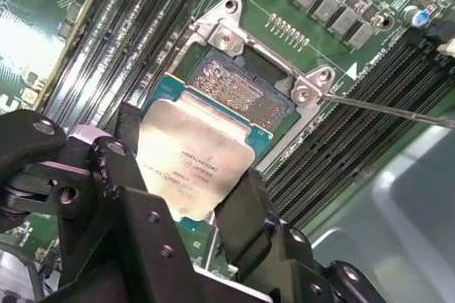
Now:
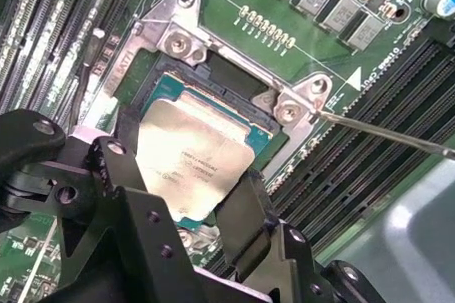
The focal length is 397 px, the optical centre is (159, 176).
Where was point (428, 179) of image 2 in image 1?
[407, 150]
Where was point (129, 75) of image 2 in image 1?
[183, 63]
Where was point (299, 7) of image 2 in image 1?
[314, 16]
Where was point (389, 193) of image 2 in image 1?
[376, 162]
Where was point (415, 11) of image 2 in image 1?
[397, 22]
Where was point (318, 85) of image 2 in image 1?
[324, 75]
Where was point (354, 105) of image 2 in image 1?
[351, 91]
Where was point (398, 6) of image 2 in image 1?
[385, 18]
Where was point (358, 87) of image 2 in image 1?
[354, 77]
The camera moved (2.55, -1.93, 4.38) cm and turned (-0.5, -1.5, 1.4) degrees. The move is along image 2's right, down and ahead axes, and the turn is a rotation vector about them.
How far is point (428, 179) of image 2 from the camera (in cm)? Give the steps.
Same point in image 1: (407, 150)
Lens distortion: small
Without the rotation = (407, 150) rotated by (0.5, 1.5, -1.4) degrees = (421, 140)
Parallax in y = 140 - 179 = -39 px
Pixels from centre = 140 - 176 = -36 px
Depth = (focal length * move down - pixels from centre * move ahead) / parallax = (397 * (-1.93) - (-36) * 4.38) / (-39) = (-766.21 - (-157.68)) / (-39) = -608.53 / (-39) = 15.6 cm
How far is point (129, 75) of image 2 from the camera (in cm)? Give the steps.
Same point in image 1: (183, 63)
Lens distortion: small
Without the rotation = (183, 63) rotated by (0.5, 1.5, -1.4) degrees = (191, 58)
Parallax in x = 191 - 129 = 62 px
Pixels from centre = 191 - 159 = 32 px
Depth = (focal length * move right - pixels from centre * move ahead) / parallax = (397 * 2.55 - 32 * 4.38) / 62 = (1012.35 - 140.16) / 62 = 872.19 / 62 = 14.1 cm
